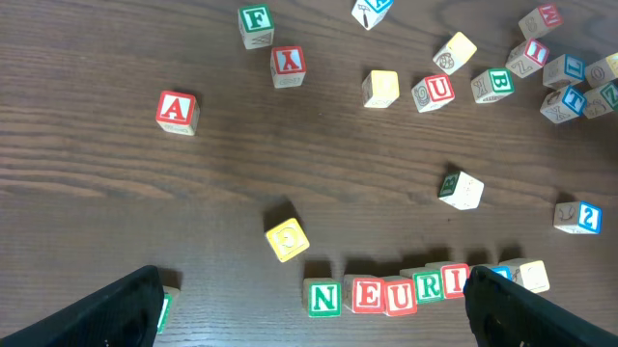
**If this photo were turned upside down, which would then appear higher in it: the yellow-sided cube located at 286,237 or the yellow-faced cube located at 458,51?**
The yellow-sided cube

**Measuring in pixels up from the bottom edge of the photo, is the yellow-faced cube located at 458,51 at a lesser height than the yellow-sided cube located at 286,237?**
No

**Scanning the photo from the right edge inward, does the blue-lettered cube located at 577,216 show up earlier than the yellow-sided cube located at 286,237?**
Yes

**As seen from the camera, a string stretched from the yellow-faced cube located at 458,51 to the gripper would run in which direction, right or left?**
Left

**After a 180-degree roll of the camera about its lens axis, is the yellow-sided cube located at 286,237 pictured to the left or right of the yellow-faced cube located at 458,51?**
Right

**If the left and right halves of the photo were swapped, would the blue-lettered cube located at 577,216 end up in the left half?**
Yes

